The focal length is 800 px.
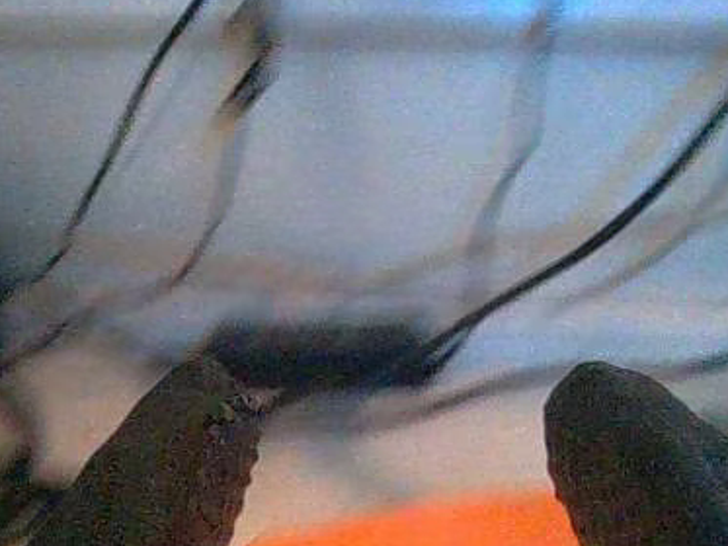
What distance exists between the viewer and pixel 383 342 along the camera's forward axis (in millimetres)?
492

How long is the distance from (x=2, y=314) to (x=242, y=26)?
0.236 meters

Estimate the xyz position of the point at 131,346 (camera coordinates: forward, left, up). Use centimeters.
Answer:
(50.4, 15.1, -4.8)

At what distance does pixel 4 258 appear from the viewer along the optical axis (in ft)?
1.665

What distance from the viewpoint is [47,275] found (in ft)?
1.659

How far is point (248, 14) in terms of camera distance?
0.448 meters

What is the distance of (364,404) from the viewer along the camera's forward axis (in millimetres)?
479

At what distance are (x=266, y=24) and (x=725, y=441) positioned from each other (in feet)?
1.353

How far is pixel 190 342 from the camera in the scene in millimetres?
511

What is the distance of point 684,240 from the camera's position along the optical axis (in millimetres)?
483

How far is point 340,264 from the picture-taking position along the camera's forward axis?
0.499m

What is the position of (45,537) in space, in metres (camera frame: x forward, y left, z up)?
(0.066, 0.028, -0.023)

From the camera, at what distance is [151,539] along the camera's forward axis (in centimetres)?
6.4

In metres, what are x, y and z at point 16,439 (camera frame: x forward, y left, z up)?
(0.421, 0.193, -0.092)

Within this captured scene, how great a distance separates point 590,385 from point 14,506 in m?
0.332
